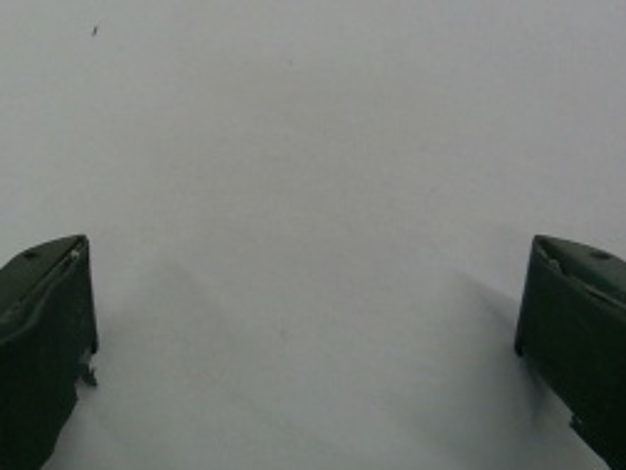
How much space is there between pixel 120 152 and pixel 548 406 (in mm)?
102

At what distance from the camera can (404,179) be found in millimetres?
123

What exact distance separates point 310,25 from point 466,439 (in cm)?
10.7

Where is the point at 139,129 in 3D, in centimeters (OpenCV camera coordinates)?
(-4.1, -2.5, 12.3)

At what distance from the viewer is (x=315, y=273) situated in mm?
109

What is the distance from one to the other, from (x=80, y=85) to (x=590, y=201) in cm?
12.2

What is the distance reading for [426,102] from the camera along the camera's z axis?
134 mm

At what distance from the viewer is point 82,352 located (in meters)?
0.09

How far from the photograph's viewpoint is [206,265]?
4.25 inches

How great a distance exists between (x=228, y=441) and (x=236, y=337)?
0.062ft

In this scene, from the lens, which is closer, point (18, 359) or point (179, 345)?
point (18, 359)

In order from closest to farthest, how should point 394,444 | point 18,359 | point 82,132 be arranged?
point 18,359
point 394,444
point 82,132

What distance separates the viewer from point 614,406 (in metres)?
0.07

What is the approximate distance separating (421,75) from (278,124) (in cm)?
4.0

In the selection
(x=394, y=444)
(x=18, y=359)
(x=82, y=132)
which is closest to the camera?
(x=18, y=359)

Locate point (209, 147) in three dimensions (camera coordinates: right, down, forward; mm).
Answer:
(-24, -20, 122)

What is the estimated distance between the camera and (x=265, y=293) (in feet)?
0.35

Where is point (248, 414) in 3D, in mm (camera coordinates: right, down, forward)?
(-12, 32, 95)

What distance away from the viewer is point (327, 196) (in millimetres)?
119

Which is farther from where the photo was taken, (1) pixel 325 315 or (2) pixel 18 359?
(1) pixel 325 315

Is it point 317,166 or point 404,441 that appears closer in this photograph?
point 404,441

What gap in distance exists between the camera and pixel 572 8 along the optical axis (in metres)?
0.16

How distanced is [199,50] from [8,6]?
0.186ft
